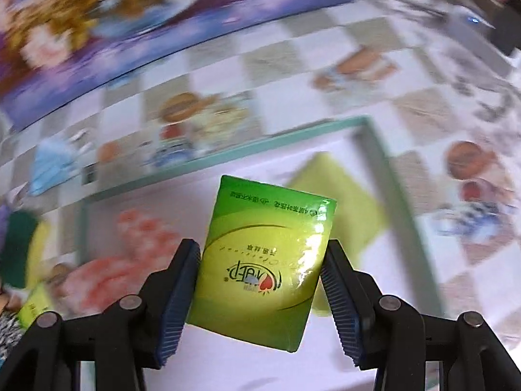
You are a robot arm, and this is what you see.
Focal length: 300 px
Prompt: Do you think the green tissue pack at pixel x=268, y=233 or the tray at pixel x=222, y=385 is closer to the camera?
A. the green tissue pack
B. the tray
Response: A

Prompt: Edge to edge, how wide is the green tissue pack at pixel x=268, y=233?
A. 0.4 inches
B. 3.5 inches
C. 0.8 inches
D. 1.7 inches
Response: D

Prompt: Tell me the distance from the camera to the green cloth at pixel x=359, y=218.
A. 14.9 inches
B. 8.3 inches
C. 26.7 inches
Response: B

